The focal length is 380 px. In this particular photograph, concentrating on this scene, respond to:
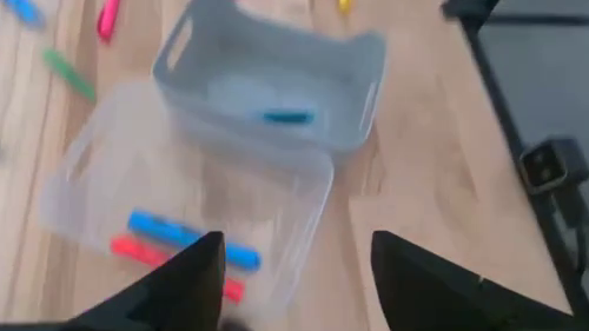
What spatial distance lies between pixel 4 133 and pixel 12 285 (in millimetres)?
154

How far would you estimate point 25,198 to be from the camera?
0.335 m

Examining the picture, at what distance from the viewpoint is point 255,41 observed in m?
0.425

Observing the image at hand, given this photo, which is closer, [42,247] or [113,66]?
[42,247]

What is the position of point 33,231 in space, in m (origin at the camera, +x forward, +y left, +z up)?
(0.323, 0.235, -0.059)

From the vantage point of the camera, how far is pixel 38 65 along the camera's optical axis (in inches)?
15.71

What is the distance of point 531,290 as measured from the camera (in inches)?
14.65

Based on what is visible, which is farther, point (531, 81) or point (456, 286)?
point (531, 81)

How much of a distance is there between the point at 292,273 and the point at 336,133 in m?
0.157

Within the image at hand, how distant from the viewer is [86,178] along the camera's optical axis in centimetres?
35.3

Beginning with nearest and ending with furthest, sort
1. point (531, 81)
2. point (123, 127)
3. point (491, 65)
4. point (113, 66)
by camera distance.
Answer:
1. point (123, 127)
2. point (113, 66)
3. point (491, 65)
4. point (531, 81)

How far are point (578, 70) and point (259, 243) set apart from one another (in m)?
1.960

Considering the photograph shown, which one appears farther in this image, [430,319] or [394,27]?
[394,27]

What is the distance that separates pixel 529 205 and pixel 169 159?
0.376 meters

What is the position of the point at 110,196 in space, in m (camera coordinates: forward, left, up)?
(0.347, 0.174, -0.029)

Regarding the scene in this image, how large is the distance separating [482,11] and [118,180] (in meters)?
0.502

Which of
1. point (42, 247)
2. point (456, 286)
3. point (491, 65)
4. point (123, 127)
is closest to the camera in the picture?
point (456, 286)

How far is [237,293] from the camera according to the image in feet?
1.011

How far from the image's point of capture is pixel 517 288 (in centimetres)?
37.1

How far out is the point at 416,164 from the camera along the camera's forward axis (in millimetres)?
416

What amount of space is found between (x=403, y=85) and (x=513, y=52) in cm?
157.8

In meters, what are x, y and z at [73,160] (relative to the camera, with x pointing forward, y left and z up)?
(0.358, 0.217, 0.005)

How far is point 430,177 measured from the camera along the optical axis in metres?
0.411
